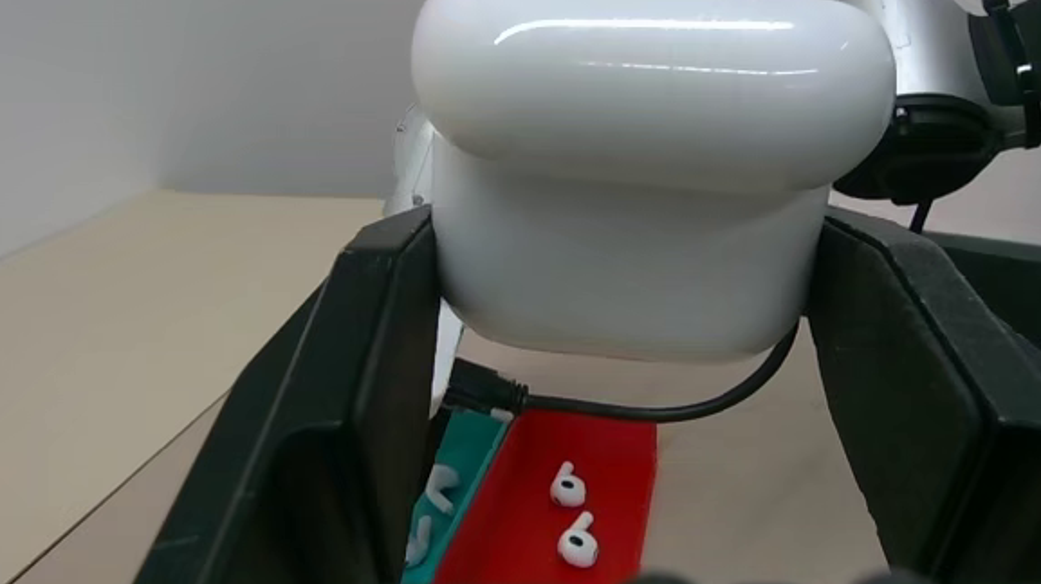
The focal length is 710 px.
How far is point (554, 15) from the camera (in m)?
0.074
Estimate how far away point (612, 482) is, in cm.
34.5
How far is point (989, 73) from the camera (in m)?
0.266
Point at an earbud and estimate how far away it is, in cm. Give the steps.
Location: (576, 545)
Edge pixels: (578, 518), (578, 566)
Apparent size = 566 - 518 = 48 px
Physical size ≈ 2.1 cm
Depth = focal length × physical size / apparent size = 710 × 2.1 / 48 = 31.1 cm
